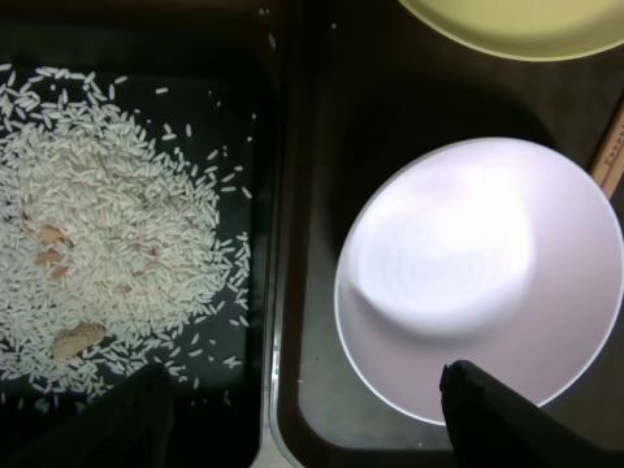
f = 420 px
**What's the as-the-crow-flies distance from the spot at (455,59) to the white bowl at (484,272), in centimeters? Answer in JSON.**
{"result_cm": 10.4}

**What's the camera depth reading for the spot at (455,59), in centimeters? Answer in JSON.**
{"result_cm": 19.5}

**distance from camera to the white bowl at (484,272), in centimeters? Answer in JSON.**
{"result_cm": 21.6}

